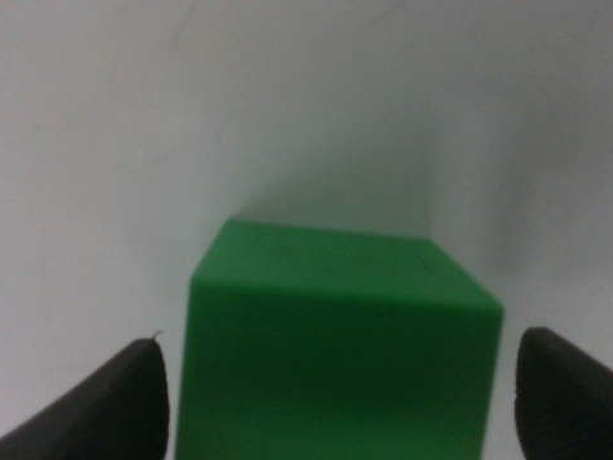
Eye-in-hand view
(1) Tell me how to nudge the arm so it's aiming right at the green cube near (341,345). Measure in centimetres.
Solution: left 0.2 cm / up 1.6 cm
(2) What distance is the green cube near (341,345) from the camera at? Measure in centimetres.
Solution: 10.0 cm
